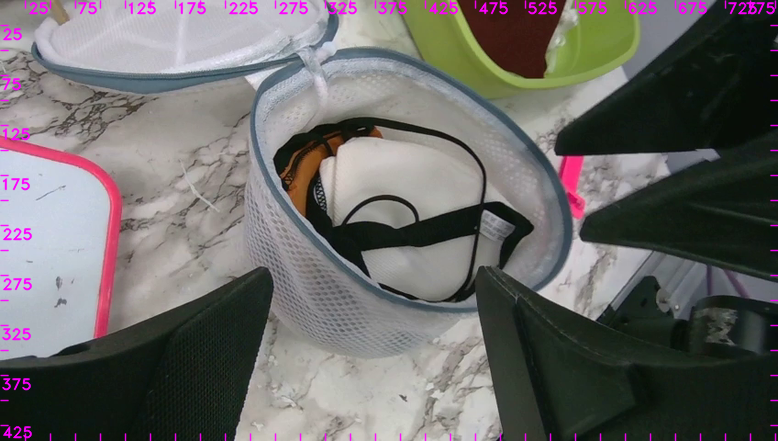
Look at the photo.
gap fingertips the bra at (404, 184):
125 mm.
